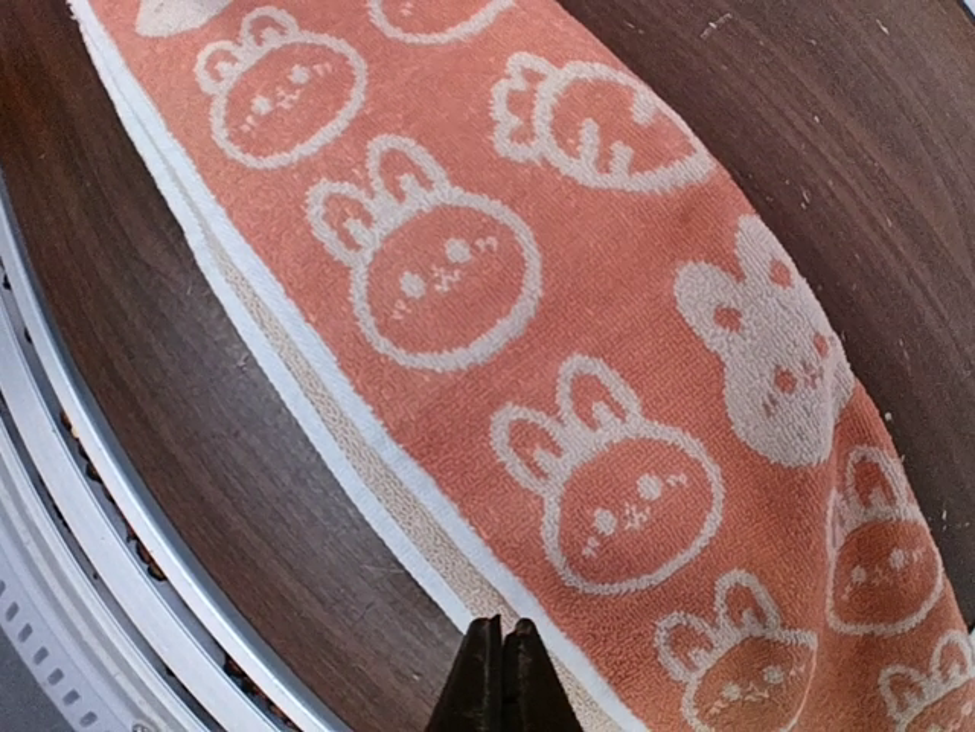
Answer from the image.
pointing at the towel at (540,336): required horizontal and vertical move
(in cm) Answer: right 1 / up 4
